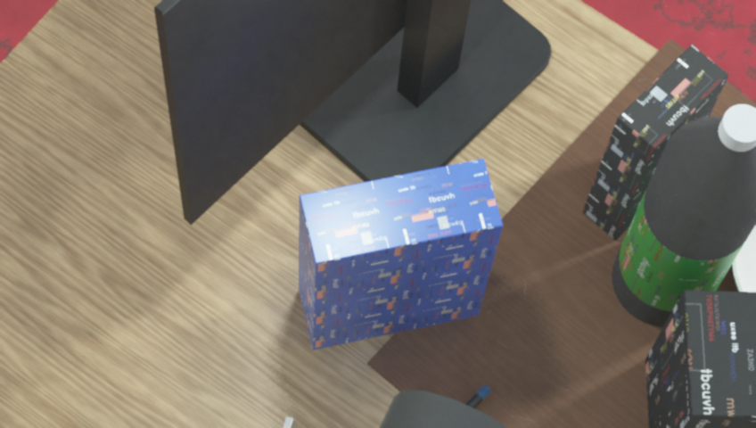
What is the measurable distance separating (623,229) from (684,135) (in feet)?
0.779

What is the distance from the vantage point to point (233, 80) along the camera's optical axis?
4.273 ft

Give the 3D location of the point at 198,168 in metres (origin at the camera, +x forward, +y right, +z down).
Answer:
(1.370, -0.136, -0.035)

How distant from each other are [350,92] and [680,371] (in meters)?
0.414

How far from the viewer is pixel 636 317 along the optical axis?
1.559m

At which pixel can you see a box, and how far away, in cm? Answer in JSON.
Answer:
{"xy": [649, 136], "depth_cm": 141.6}

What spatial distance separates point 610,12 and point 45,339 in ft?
3.899

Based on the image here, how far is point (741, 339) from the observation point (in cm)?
137.8

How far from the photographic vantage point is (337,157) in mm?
1607

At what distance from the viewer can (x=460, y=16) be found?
5.031ft

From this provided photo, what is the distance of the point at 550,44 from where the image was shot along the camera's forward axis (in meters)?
1.665

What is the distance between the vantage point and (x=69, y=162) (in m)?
1.598

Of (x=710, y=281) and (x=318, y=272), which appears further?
(x=710, y=281)

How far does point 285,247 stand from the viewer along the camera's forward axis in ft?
5.169

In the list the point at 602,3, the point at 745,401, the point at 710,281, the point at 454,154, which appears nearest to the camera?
the point at 745,401

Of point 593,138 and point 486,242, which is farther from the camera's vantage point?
point 593,138

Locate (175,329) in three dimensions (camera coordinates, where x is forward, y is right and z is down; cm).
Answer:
(154.2, -17.2, 9.8)

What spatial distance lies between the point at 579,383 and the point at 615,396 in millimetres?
32
